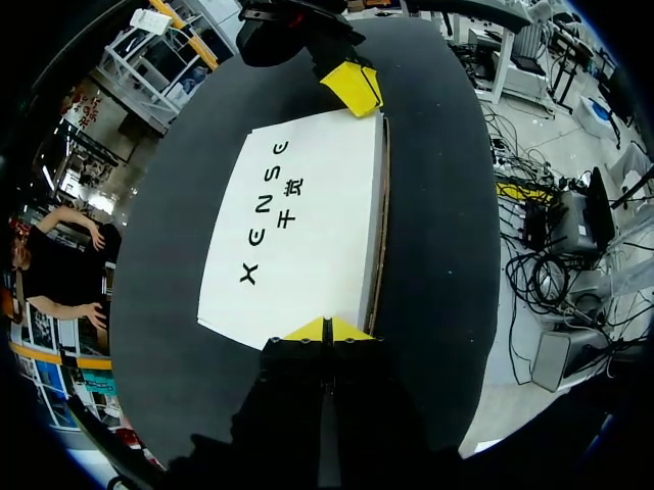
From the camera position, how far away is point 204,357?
0.604 ft

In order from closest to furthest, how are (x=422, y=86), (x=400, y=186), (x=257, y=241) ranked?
(x=257, y=241), (x=400, y=186), (x=422, y=86)

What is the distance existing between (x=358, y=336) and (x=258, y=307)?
0.228ft

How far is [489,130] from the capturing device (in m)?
0.89

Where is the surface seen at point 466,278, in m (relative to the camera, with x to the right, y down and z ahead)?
(0.104, 0.029, 0.138)

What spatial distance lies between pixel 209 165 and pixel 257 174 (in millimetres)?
165

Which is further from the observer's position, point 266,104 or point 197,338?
point 266,104

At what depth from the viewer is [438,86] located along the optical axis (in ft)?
0.63

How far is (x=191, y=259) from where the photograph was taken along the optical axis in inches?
8.92

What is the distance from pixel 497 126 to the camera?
0.89 meters

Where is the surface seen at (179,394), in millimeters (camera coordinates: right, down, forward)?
(-203, 211, 181)

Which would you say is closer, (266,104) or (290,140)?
(290,140)

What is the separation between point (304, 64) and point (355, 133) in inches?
11.05

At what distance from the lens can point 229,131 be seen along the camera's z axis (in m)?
0.28

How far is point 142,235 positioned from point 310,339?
0.41 meters

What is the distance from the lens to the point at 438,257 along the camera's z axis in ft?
0.49

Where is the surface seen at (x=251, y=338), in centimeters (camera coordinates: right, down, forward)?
(-5.0, 6.5, 12.4)

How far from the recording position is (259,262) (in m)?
0.14

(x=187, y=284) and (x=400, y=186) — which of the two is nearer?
(x=400, y=186)

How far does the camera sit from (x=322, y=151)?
147 millimetres

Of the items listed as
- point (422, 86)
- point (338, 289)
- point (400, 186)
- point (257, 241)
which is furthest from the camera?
point (422, 86)

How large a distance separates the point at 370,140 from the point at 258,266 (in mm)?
115

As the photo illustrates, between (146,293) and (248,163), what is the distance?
28.4 cm
